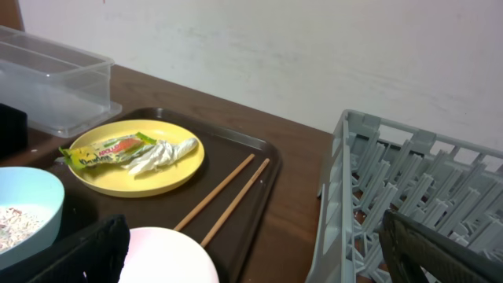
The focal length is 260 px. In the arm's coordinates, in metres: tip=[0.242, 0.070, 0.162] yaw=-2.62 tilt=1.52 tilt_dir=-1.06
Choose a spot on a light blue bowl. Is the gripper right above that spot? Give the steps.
Light blue bowl: pixel (32, 189)
Going straight down, the gripper lands: below the image
Offset right in the image ≈ -0.224 m
Offset up in the image ≈ 0.156 m
Image right, in the arm's axes = (cos(yaw), sin(yaw)) = (cos(-2.62), sin(-2.62)) = (-0.867, -0.498)
Image up, in the arm's axes = (-sin(yaw), cos(yaw)) = (0.498, -0.867)
Move = offset right × image right + offset up × image up = -0.224 × (-0.867, -0.498) + 0.156 × (0.498, -0.867) = (0.272, -0.024) m
Target = tip + move = (0.242, 0.070) + (0.272, -0.024) = (0.514, 0.046) m
Distance to move = √(0.272² + (-0.024)²) = 0.273 m
Lined up (within 0.02 m)? 0.273 ≥ 0.02, so no
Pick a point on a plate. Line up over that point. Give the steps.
Plate: pixel (105, 178)
Going straight down, the gripper lands: below the image
Offset right in the image ≈ -0.169 m
Offset up in the image ≈ 0.206 m
Image right, in the arm's axes = (cos(yaw), sin(yaw)) = (cos(-2.62), sin(-2.62)) = (-0.867, -0.498)
Image up, in the arm's axes = (-sin(yaw), cos(yaw)) = (0.498, -0.867)
Move = offset right × image right + offset up × image up = -0.169 × (-0.867, -0.498) + 0.206 × (0.498, -0.867) = (0.249, -0.094) m
Target = tip + move = (0.242, 0.070) + (0.249, -0.094) = (0.491, -0.024) m
Distance to move = √(0.249² + (-0.094)²) = 0.266 m
Lined up before the move (within 0.02 m)? 0.266 ≥ 0.02, so no
